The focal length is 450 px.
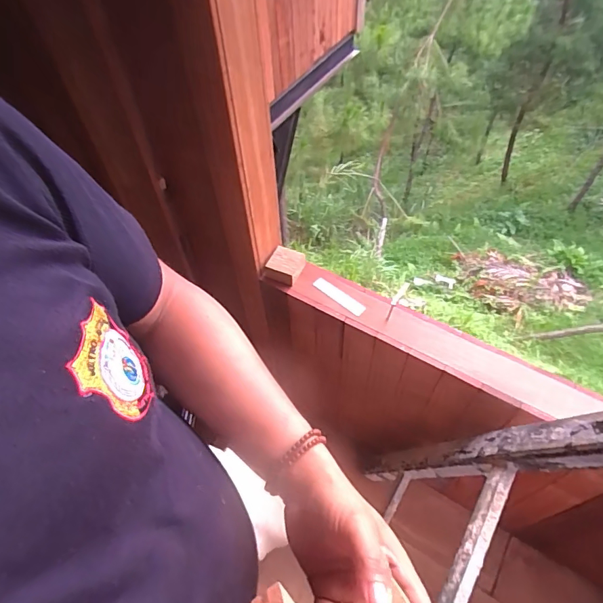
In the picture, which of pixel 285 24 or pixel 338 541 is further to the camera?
pixel 285 24

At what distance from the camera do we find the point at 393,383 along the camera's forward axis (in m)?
0.90

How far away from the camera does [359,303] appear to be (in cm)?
86.6

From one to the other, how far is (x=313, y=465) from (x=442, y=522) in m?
1.00

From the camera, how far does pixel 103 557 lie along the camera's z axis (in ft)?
0.77

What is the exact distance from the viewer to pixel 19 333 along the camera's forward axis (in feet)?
0.67

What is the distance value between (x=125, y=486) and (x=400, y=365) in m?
0.66

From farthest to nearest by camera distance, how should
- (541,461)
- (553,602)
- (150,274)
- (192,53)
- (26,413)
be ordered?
(553,602), (541,461), (192,53), (150,274), (26,413)

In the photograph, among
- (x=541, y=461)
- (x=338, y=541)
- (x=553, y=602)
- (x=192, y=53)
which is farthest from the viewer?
(x=553, y=602)

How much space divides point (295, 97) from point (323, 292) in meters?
2.17

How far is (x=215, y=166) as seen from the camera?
0.73 m

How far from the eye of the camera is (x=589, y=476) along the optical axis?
0.78m

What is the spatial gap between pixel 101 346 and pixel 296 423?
0.647 ft

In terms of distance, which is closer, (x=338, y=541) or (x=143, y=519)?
(x=143, y=519)

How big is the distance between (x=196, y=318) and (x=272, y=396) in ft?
0.32

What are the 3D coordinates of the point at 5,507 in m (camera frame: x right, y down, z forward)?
(-0.122, 0.085, 0.185)

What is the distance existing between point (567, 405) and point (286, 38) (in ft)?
7.27

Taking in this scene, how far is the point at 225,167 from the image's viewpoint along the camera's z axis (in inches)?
28.18

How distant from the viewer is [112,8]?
59.1 cm

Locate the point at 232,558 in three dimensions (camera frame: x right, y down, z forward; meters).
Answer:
(-0.053, 0.195, 0.340)

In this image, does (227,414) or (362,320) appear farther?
(362,320)

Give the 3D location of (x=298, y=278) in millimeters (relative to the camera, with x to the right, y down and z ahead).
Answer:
(-6, -47, 903)

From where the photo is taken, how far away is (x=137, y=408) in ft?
0.83
